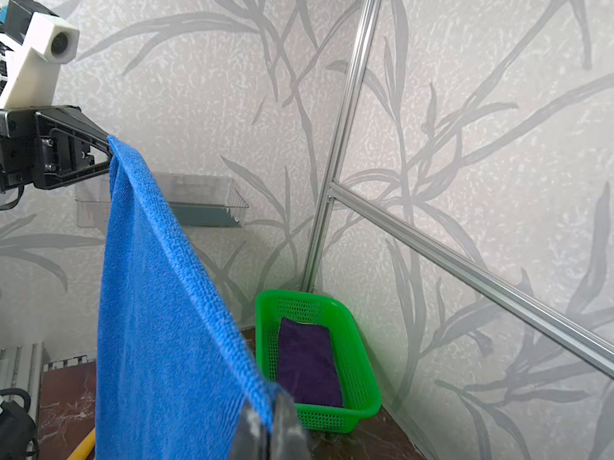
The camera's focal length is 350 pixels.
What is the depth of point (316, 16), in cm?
84.7
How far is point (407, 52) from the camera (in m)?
0.806
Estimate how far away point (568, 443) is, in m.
0.560
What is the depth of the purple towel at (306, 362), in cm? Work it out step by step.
Actual span ~ 14.2 cm
Edge pixels: (277, 360), (334, 364)
Span in pixels = sqrt((334 - 277)**2 + (364 - 360)**2) = 57 px
Distance from the camera = focal length * actual span / span in pixels = 350 * 14.2 / 57 = 87.2 cm
